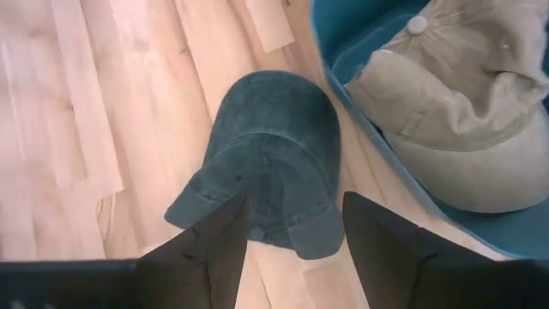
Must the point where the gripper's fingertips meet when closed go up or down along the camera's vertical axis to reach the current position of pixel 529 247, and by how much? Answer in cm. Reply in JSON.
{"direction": "down", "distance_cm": 4.8}

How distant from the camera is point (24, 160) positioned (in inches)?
15.26

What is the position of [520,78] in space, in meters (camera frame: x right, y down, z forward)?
(0.190, -0.060, 0.211)

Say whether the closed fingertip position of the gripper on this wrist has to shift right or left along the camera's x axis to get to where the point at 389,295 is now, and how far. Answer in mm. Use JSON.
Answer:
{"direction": "right", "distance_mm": 21}

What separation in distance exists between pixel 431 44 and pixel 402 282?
24.1 cm

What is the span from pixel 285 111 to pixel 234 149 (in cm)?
7.2

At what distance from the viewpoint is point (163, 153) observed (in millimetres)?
360

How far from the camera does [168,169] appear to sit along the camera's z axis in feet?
1.17

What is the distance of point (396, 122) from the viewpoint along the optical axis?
231 mm

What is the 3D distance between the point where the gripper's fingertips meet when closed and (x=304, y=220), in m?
0.17

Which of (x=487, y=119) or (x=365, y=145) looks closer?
(x=487, y=119)

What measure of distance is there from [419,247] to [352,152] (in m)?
0.27

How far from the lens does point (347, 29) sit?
1.055 feet

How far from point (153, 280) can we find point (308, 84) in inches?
11.98

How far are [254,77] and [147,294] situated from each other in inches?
12.08

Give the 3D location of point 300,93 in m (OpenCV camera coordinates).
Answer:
(0.031, -0.070, 0.314)

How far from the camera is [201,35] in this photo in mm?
378

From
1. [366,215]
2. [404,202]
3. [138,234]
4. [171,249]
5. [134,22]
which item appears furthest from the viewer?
[134,22]

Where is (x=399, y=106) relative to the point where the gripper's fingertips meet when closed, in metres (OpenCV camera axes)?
(0.089, -0.058, 0.110)

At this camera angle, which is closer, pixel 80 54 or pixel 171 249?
pixel 171 249

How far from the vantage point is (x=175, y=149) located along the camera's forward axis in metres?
0.36

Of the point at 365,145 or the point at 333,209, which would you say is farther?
the point at 365,145

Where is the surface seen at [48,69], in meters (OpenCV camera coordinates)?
(-0.329, -0.128, 0.405)

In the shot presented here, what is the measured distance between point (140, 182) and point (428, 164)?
1.086 feet

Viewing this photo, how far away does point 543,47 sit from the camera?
0.21 meters

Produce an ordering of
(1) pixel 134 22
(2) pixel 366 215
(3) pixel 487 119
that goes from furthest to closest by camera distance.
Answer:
(1) pixel 134 22 > (3) pixel 487 119 > (2) pixel 366 215

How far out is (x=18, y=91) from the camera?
40.7cm
